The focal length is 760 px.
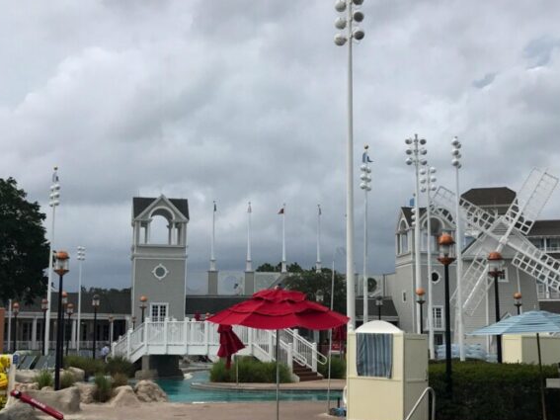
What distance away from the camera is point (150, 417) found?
61.5 ft

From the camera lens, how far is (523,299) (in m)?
59.4

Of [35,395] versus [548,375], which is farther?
[35,395]

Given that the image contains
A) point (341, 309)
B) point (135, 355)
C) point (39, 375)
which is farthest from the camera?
point (341, 309)

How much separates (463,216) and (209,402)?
126 feet

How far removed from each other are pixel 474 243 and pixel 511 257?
9.71 ft

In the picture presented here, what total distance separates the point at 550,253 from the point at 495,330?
58.8 meters

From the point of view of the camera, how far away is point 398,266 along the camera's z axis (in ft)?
214

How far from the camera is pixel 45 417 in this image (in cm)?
1833

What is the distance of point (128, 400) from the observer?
2228 cm

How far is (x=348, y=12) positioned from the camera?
1910 cm

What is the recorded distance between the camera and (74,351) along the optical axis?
51.8m

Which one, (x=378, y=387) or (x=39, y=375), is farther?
(x=39, y=375)

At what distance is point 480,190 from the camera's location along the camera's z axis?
243 ft

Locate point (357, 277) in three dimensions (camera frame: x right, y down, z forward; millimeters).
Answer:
(7938, 6912, 78032)

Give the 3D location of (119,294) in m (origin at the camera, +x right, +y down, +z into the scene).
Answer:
(-15.40, 8.06, 73.33)

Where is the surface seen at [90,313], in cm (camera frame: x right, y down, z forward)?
(-1717, 941, 6941)

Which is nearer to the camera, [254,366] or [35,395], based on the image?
[35,395]

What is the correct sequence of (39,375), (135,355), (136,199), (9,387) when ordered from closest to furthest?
(9,387) → (39,375) → (135,355) → (136,199)

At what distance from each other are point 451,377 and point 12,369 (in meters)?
11.0

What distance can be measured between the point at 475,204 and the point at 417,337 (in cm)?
5691

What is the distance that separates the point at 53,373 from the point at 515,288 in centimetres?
4171

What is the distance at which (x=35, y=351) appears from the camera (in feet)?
162
